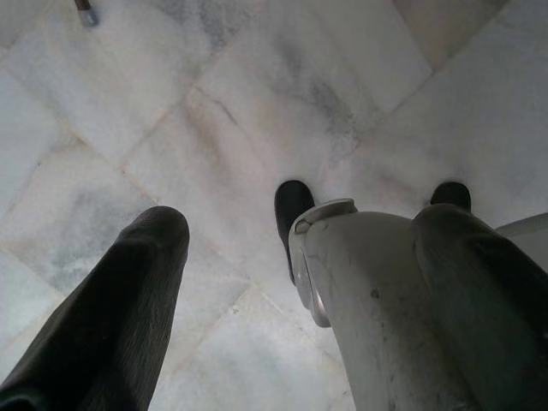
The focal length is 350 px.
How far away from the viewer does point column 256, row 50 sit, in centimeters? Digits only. 56.9
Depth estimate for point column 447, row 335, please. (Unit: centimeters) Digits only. 8.4
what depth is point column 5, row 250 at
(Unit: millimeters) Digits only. 604
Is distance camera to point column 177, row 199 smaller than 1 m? Yes.
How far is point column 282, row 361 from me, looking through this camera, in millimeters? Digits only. 624
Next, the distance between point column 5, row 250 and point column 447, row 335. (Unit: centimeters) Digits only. 73.4
